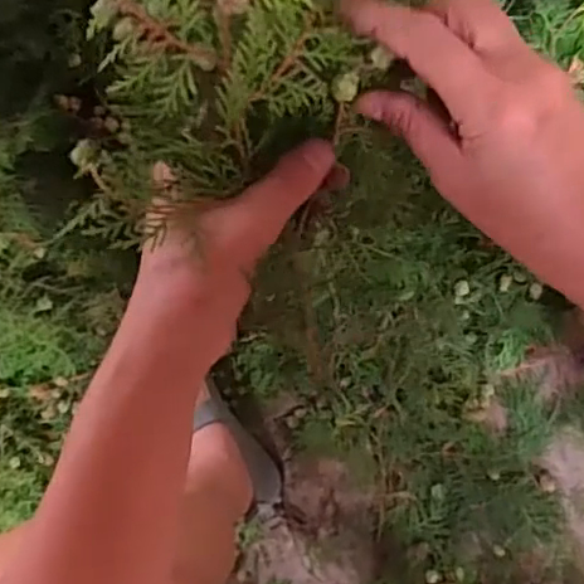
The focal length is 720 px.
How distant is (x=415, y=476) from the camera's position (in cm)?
77.5

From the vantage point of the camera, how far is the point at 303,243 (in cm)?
77.4

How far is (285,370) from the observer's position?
81.0cm

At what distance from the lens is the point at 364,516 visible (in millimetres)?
788

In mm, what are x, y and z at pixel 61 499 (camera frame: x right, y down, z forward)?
(-95, 86, 310)

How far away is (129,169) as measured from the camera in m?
0.292

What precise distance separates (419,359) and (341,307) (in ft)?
0.331

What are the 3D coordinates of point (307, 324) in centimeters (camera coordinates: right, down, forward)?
(1.9, 3.5, 79.7)

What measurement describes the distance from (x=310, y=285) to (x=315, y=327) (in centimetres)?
4.8

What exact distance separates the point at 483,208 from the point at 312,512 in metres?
0.581

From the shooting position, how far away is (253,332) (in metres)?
0.805

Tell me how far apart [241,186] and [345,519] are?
0.574m

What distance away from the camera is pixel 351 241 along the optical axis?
29.94 inches

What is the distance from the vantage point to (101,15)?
291 millimetres

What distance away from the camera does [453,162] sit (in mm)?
291

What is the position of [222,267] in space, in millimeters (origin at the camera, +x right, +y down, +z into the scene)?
(-28, -10, 297)
